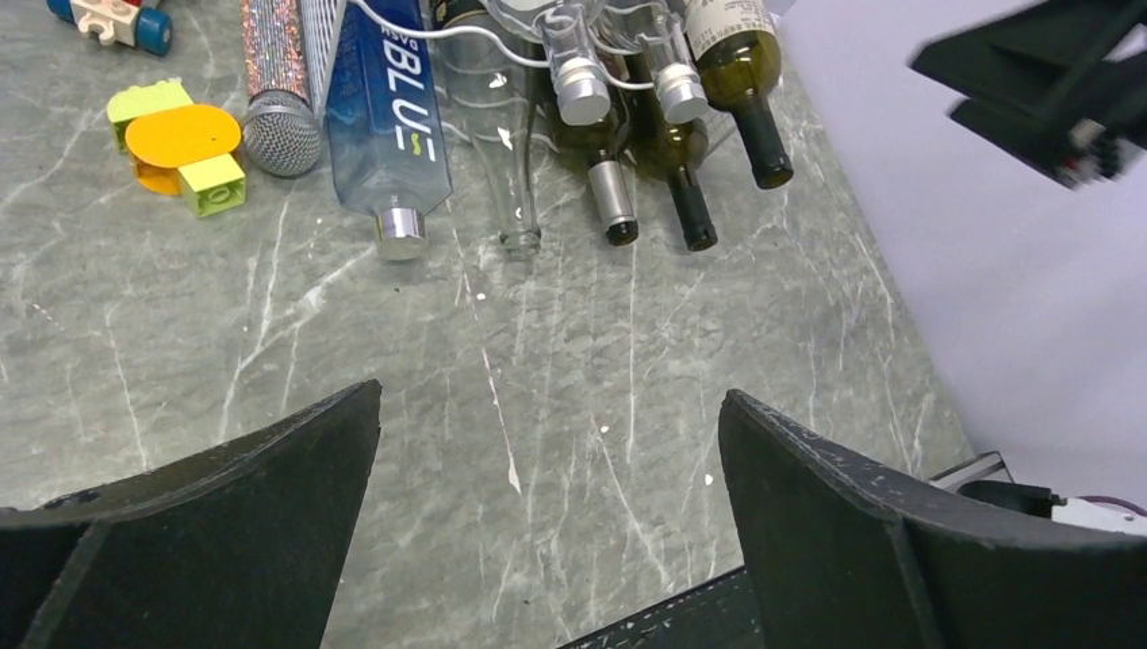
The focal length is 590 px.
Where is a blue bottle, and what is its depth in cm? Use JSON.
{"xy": [384, 127], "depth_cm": 37.7}
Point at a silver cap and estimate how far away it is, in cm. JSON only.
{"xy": [399, 223], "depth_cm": 38.2}
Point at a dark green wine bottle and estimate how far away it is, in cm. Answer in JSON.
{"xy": [731, 30], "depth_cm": 46.4}
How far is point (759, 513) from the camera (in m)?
0.120
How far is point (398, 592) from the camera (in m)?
0.351
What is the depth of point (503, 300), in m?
0.466
